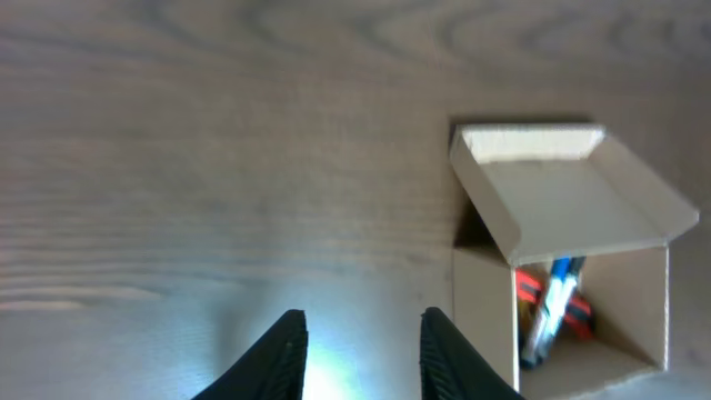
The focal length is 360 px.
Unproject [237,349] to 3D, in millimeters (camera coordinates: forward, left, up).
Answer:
(348, 117, -144)

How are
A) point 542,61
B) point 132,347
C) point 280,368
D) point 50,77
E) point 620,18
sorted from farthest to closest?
point 620,18 → point 542,61 → point 132,347 → point 50,77 → point 280,368

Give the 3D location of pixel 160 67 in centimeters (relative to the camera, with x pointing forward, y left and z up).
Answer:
(31.6, 17.4, 11.8)

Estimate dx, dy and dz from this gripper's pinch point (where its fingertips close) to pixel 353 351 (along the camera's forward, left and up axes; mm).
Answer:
(286, 3, -126)

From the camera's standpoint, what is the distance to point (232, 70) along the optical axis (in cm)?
33.2

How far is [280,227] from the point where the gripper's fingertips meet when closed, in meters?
0.268

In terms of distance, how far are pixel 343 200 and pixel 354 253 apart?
0.186ft

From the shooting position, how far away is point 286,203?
1.158 feet

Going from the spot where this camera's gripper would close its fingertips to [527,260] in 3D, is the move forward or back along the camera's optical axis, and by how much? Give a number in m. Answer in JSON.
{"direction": "forward", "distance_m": 0.216}

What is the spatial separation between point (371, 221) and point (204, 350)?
203 mm

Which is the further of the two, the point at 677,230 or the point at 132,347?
the point at 677,230

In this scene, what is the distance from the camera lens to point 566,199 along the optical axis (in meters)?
0.374

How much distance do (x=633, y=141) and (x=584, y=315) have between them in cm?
23.7

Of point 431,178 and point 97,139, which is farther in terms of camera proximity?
point 431,178

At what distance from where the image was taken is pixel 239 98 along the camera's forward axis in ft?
1.100

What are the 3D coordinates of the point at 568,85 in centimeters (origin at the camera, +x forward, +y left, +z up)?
(43.8, -25.8, 14.2)

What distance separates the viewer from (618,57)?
0.458 m

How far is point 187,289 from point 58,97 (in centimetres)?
19.4

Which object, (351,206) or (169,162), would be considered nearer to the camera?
(169,162)

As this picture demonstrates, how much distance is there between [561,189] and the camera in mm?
387

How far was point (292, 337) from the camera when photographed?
87 mm

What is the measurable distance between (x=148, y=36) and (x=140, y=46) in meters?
0.011

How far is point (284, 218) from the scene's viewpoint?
354 mm

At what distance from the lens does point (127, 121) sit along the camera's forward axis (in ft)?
1.021

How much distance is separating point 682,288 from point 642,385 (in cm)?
15.0

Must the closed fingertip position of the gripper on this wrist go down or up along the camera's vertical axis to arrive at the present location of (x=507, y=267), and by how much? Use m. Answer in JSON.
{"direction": "down", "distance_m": 0.025}

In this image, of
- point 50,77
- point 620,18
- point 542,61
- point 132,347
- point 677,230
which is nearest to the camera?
point 50,77
